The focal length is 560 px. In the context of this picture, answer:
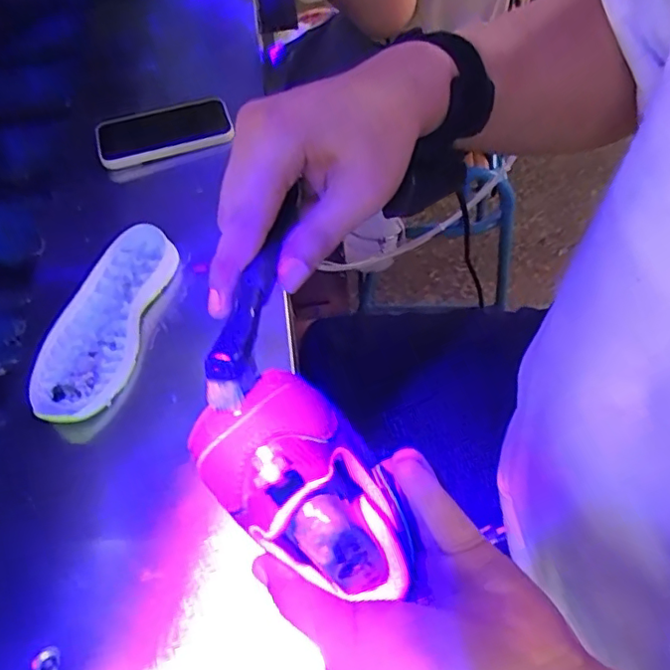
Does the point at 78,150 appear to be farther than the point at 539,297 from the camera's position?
No

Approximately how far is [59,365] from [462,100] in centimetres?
39.3

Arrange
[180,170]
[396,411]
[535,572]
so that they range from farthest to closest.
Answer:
1. [180,170]
2. [396,411]
3. [535,572]

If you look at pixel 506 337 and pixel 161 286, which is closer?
pixel 161 286

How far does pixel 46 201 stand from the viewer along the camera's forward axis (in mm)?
680

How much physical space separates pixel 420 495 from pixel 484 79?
23.2 centimetres

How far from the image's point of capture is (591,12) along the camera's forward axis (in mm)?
350

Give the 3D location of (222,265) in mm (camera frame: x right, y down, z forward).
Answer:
(-52, -32, 257)

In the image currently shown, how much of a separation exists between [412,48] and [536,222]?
1.342 metres

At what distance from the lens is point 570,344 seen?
1.088ft

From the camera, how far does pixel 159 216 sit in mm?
687

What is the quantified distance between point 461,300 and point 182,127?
92.9 cm

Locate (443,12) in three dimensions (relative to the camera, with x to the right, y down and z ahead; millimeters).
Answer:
(129, -383, 661)

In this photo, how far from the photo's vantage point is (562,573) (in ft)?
1.135

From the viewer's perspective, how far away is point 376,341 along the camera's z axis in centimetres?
63.7

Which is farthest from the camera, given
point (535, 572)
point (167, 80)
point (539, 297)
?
point (539, 297)

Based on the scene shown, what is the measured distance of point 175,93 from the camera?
0.886 meters

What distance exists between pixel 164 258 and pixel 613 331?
406mm

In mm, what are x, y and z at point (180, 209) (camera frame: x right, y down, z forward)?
(-189, -154, 686)

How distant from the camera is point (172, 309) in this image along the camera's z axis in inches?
20.86

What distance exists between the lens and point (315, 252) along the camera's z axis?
272mm

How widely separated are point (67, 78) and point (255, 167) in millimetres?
706

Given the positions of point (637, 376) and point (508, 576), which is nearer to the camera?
point (508, 576)
